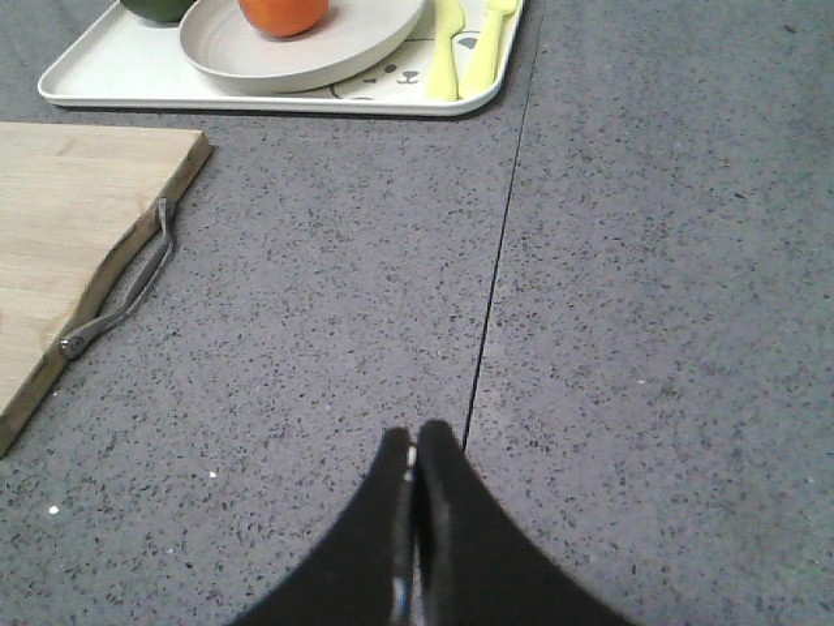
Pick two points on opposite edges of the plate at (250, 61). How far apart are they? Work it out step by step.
Real span ~ 16.9 cm
Opposite edges: (181, 47), (396, 47)
Apparent span = 396 - 181 = 215 px
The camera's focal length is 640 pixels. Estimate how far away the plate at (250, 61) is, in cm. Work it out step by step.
Distance from the camera = focal length * real span / apparent span = 640 * 16.9 / 215 = 50.3 cm
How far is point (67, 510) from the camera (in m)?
0.289
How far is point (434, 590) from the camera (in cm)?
7.0
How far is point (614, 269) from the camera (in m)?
0.331
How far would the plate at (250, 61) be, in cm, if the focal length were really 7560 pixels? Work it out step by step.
Distance from the camera = focal length * real span / apparent span = 7560 * 16.9 / 215 = 594.3 cm
